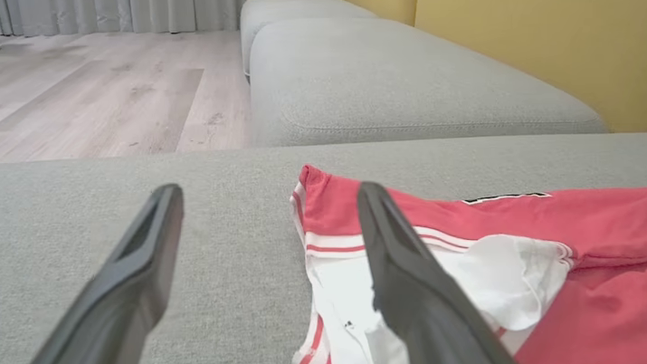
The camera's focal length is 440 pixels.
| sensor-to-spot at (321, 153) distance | 47 cm |
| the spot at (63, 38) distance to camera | 315 cm |
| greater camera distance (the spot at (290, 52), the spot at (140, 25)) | The spot at (140, 25) |
